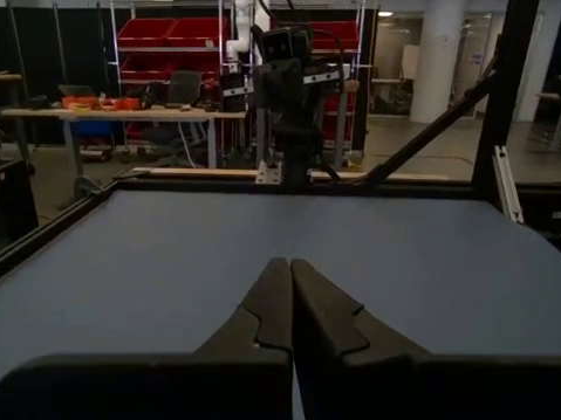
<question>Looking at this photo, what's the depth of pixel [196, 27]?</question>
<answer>12.9 ft</answer>
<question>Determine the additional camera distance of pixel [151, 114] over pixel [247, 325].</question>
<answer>9.0 ft</answer>
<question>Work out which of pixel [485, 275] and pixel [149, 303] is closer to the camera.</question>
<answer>pixel [149, 303]</answer>
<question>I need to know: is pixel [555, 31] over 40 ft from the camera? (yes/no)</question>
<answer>no</answer>
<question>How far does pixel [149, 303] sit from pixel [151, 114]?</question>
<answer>8.8 ft</answer>
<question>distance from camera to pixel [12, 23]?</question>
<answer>12.4 ft</answer>
